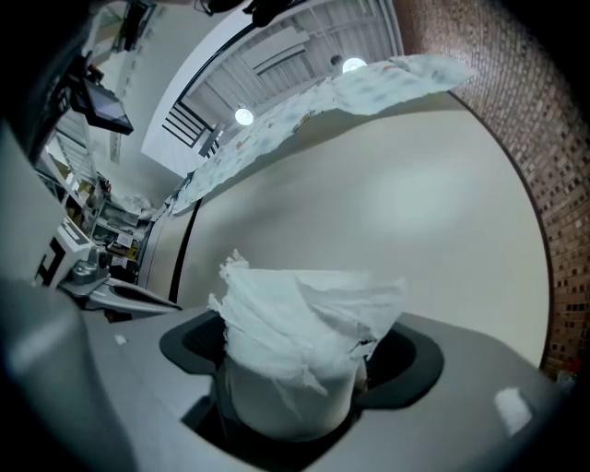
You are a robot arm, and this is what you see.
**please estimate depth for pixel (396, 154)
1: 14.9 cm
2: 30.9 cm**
1

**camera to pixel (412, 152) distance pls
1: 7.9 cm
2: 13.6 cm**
2

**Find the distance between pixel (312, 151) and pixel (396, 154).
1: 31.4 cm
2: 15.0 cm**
2

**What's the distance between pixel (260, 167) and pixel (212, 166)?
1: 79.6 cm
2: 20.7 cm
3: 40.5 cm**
3

